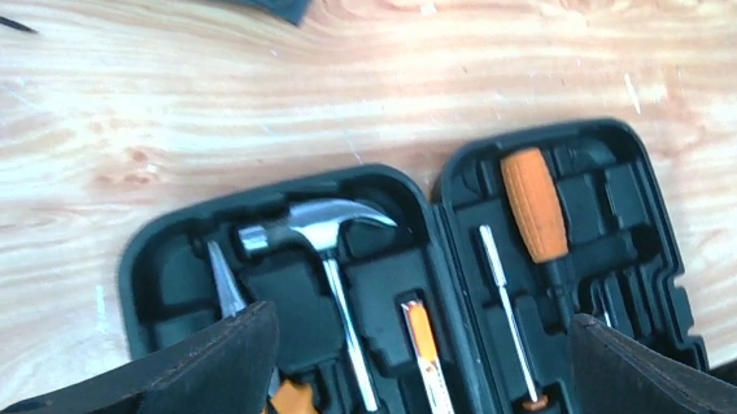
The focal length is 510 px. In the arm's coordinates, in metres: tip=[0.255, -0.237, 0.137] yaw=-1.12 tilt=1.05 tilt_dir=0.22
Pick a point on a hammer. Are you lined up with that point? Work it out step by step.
Hammer: at (313, 222)
Spot straight below the gripper: (347, 323)
Error right in the image ≈ -0.019 m
Error up in the image ≈ 0.046 m
Image right, in the arm's axes = (cos(yaw), sin(yaw)) = (cos(-1.12), sin(-1.12)) = (0.436, -0.900)
Image up, in the arm's axes = (-sin(yaw), cos(yaw)) = (0.900, 0.436)
Move = error right · image right + error up · image up = -0.019 · (0.436, -0.900) + 0.046 · (0.900, 0.436) = (0.033, 0.037) m
Target = tip + move = (0.255, -0.237) + (0.033, 0.037) = (0.288, -0.200) m
Distance to move = √(0.033² + 0.037²) = 0.050 m
Lined up (within 0.02 m)? 0.050 ≥ 0.02, so no
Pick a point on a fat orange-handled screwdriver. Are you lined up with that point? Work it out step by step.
Fat orange-handled screwdriver: at (528, 182)
Spot straight below the gripper: (347, 323)
Error right in the image ≈ 0.097 m
Error up in the image ≈ 0.079 m
Image right, in the arm's axes = (cos(yaw), sin(yaw)) = (cos(-1.12), sin(-1.12)) = (0.436, -0.900)
Image up, in the arm's axes = (-sin(yaw), cos(yaw)) = (0.900, 0.436)
Move = error right · image right + error up · image up = 0.097 · (0.436, -0.900) + 0.079 · (0.900, 0.436) = (0.113, -0.053) m
Target = tip + move = (0.255, -0.237) + (0.113, -0.053) = (0.368, -0.290) m
Distance to move = √(0.113² + (-0.053)²) = 0.125 m
Lined up (within 0.02 m)? 0.125 ≥ 0.02, so no
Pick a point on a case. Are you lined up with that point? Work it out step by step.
Case: at (624, 255)
Spot straight below the gripper: (347, 323)
Error right in the image ≈ 0.178 m
Error up in the image ≈ 0.047 m
Image right, in the arm's axes = (cos(yaw), sin(yaw)) = (cos(-1.12), sin(-1.12)) = (0.436, -0.900)
Image up, in the arm's axes = (-sin(yaw), cos(yaw)) = (0.900, 0.436)
Move = error right · image right + error up · image up = 0.178 · (0.436, -0.900) + 0.047 · (0.900, 0.436) = (0.120, -0.140) m
Target = tip + move = (0.255, -0.237) + (0.120, -0.140) = (0.375, -0.377) m
Distance to move = √(0.120² + (-0.140)²) = 0.184 m
Lined up (within 0.02 m)? 0.184 ≥ 0.02, so no
